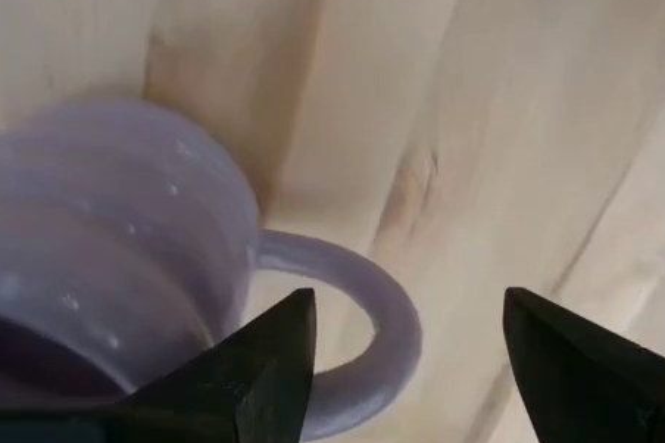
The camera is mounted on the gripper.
Question: If they were exactly equal in size, which would fill less of the frame: the handle near (349, 271) or the ribbed lavender mug near (87, 245)?
Answer: The handle

Question: Is the handle near (349, 271)'s center x pixel coordinate less than the ribbed lavender mug near (87, 245)'s?
Answer: No

Question: A horizontal scan of the image sees the handle near (349, 271) before the ribbed lavender mug near (87, 245). At which edge, left or right, does the scan finish?
Answer: Left

